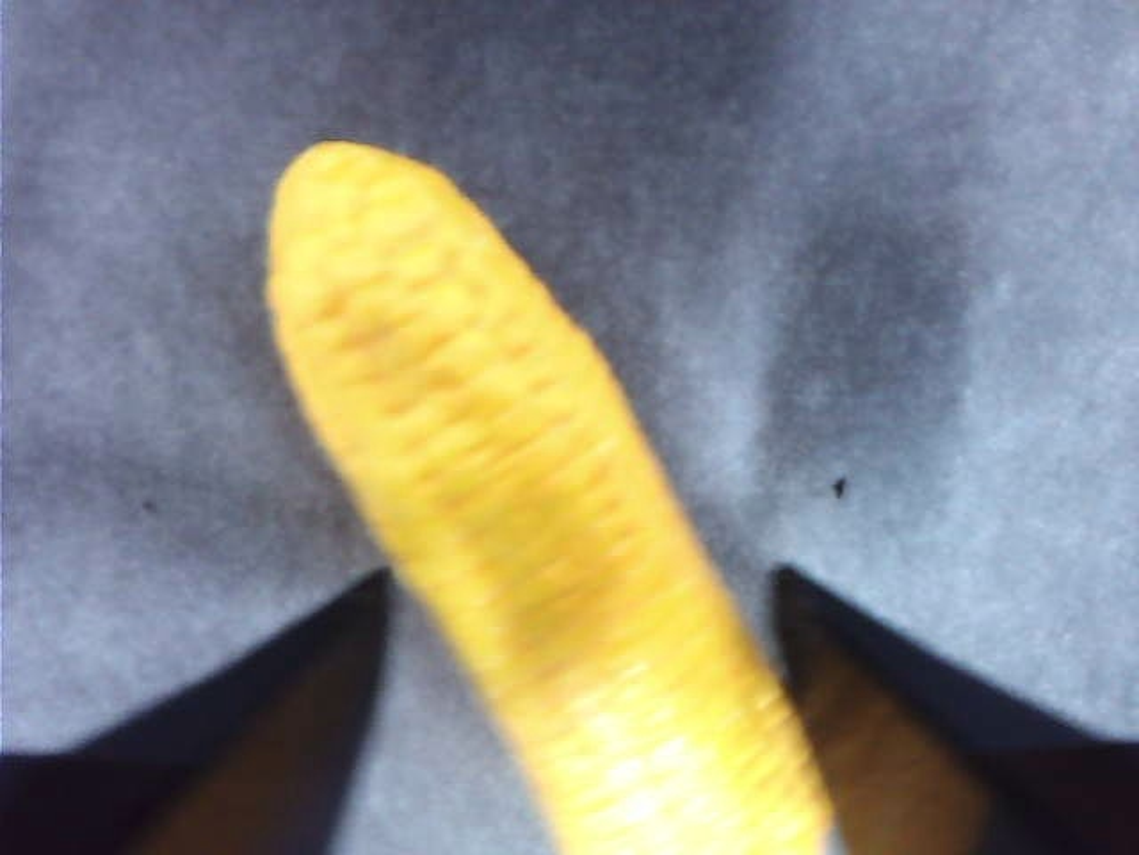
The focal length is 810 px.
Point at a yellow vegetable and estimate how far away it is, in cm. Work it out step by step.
Pixel: (472, 419)
Edge pixels: (414, 588), (651, 451)
Size in the image = sqrt((651 - 414)^2 + (588 - 451)^2) = 274 px
Physical size ≈ 3.7 cm
Distance from the camera = focal length * physical size / size in the image = 810 * 3.7 / 274 = 10.9 cm
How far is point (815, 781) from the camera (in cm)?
11.6
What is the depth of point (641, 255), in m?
0.138
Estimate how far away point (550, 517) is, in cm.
10.4
